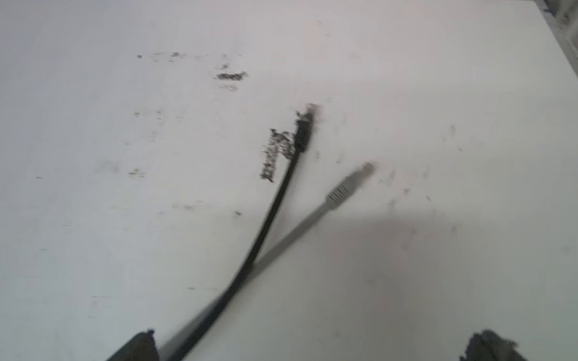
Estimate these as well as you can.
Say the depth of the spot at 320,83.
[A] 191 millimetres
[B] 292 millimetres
B

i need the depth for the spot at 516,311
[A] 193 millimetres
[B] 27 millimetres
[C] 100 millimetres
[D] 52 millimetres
A

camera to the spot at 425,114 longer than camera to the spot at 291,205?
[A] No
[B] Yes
B

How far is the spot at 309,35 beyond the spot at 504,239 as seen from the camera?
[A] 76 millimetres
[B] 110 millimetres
B

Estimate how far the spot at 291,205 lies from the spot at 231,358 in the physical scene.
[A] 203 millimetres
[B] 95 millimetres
B

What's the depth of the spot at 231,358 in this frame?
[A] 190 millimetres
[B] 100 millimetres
A

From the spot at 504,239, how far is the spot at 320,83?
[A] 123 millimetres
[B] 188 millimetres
B

